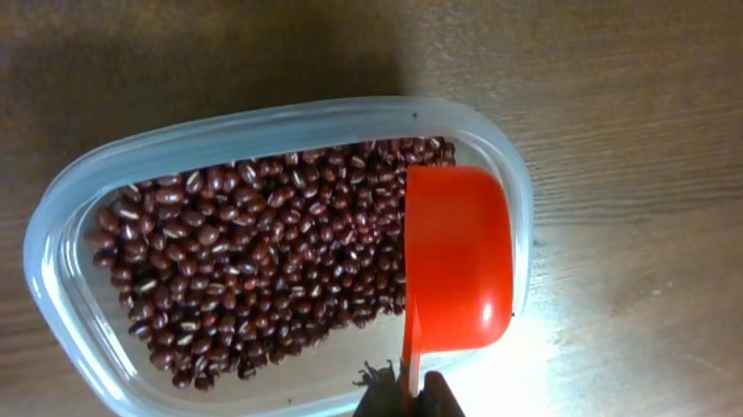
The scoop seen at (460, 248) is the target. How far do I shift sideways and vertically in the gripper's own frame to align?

1.1 centimeters right / 2.3 centimeters up

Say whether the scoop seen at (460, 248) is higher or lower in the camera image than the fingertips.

higher

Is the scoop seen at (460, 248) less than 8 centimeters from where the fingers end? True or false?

true

